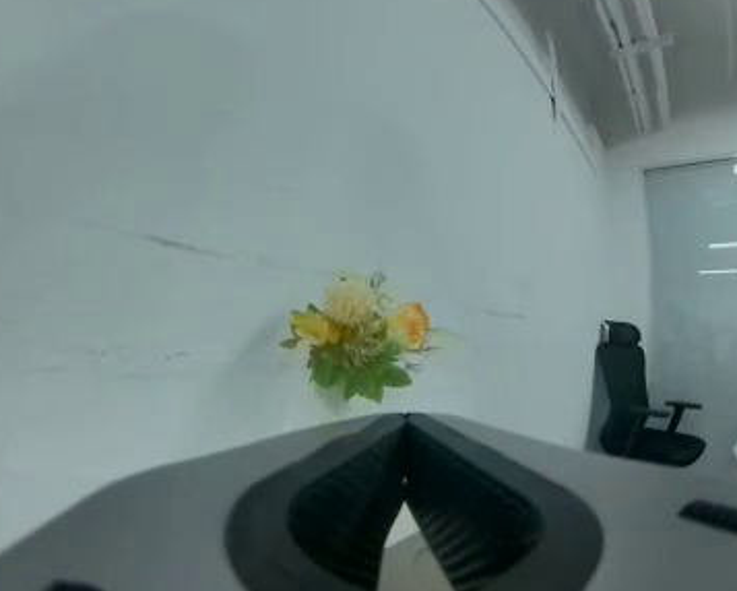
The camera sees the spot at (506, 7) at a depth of 90.9 cm.
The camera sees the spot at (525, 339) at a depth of 90.7 cm.
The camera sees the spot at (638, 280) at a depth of 159.0 cm.
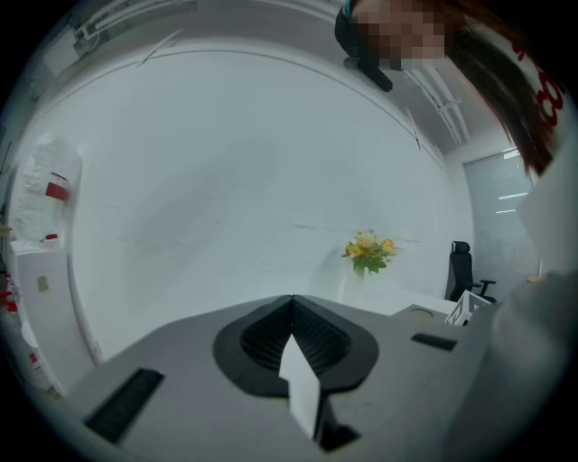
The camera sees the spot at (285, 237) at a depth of 46.1 cm.
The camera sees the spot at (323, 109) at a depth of 53.0 cm.
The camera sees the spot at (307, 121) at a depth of 49.9 cm.
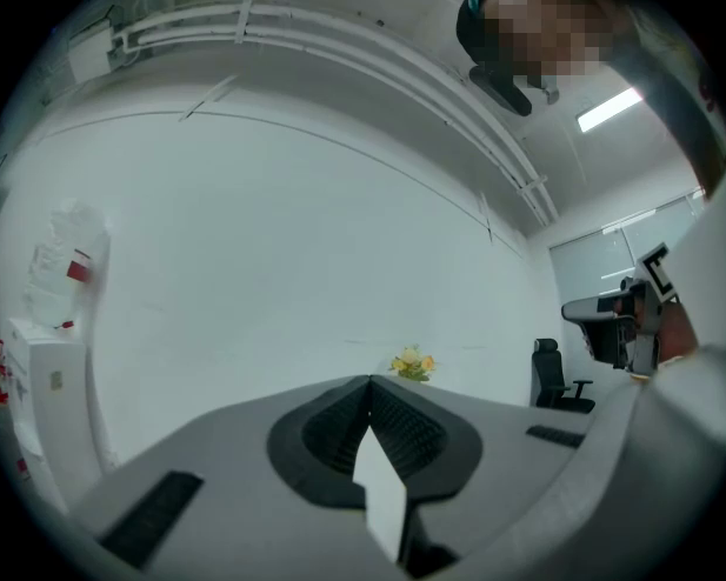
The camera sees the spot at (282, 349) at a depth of 53.4 cm.
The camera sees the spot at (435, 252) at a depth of 92.4 cm.
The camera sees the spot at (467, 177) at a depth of 141.7 cm.
